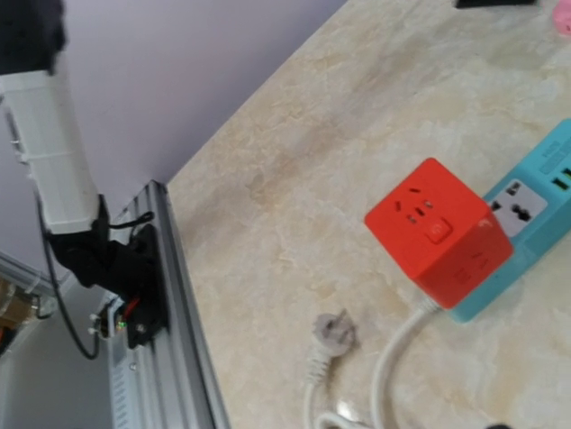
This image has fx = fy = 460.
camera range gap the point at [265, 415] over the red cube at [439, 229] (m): 0.124
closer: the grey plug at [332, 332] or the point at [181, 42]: grey plug at [332, 332]
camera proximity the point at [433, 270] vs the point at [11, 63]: point at [433, 270]
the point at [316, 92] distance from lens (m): 0.572
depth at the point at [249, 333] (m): 0.432
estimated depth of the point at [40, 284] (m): 0.800
